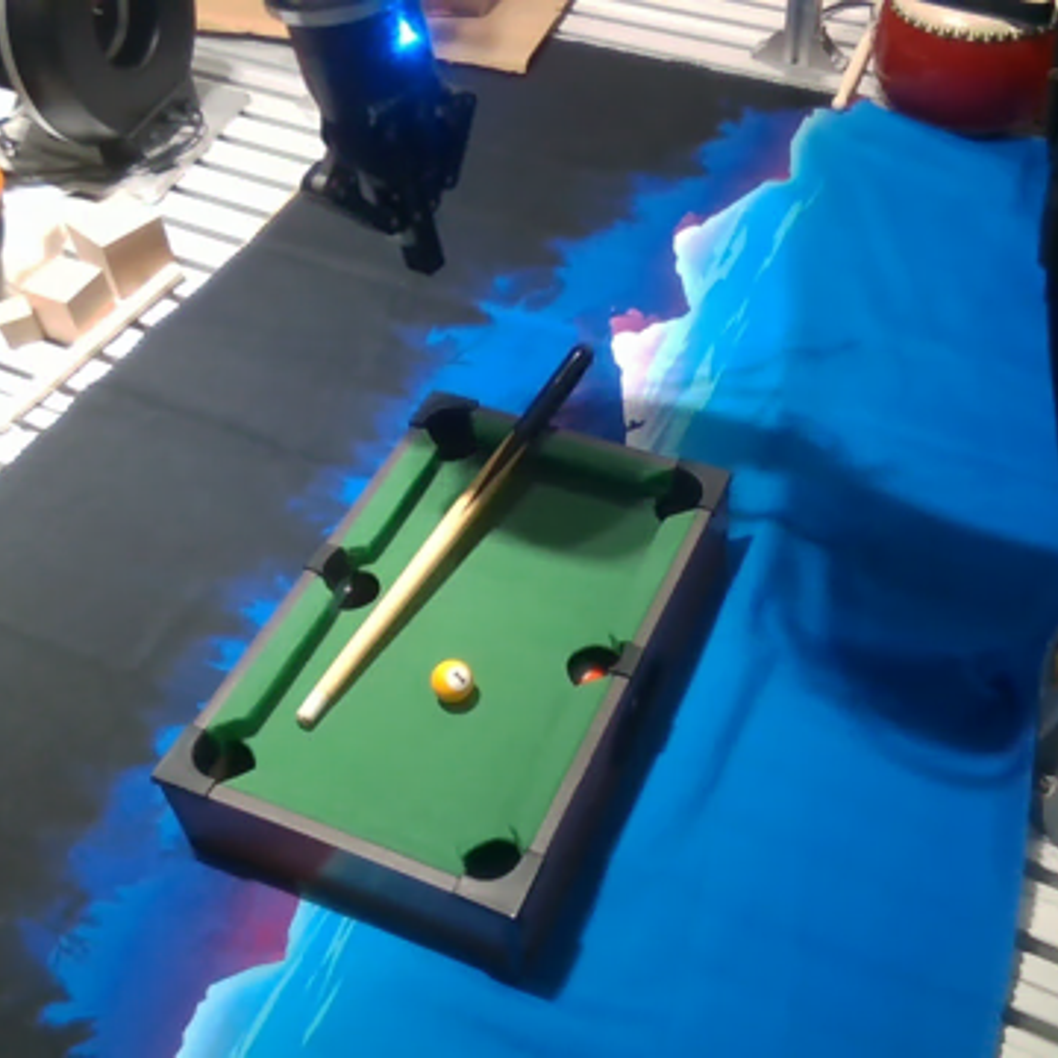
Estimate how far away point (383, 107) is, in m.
0.75
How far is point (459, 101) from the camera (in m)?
0.80
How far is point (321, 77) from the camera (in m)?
0.72
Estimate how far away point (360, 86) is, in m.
0.71
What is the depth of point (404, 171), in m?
0.77
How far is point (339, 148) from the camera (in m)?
0.74
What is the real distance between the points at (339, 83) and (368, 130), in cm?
3.6
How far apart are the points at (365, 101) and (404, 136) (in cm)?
4.0
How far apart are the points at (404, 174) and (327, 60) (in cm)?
8.3
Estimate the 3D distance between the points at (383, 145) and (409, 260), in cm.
8.2
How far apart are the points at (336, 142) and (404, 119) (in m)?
0.04
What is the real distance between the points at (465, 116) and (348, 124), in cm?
9.0
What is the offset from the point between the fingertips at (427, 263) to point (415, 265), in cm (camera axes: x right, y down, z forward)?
-0.5, 0.5, -1.8
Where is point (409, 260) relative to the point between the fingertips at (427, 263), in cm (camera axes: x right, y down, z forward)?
-0.8, 0.2, -1.9
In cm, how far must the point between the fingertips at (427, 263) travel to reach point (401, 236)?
3.1
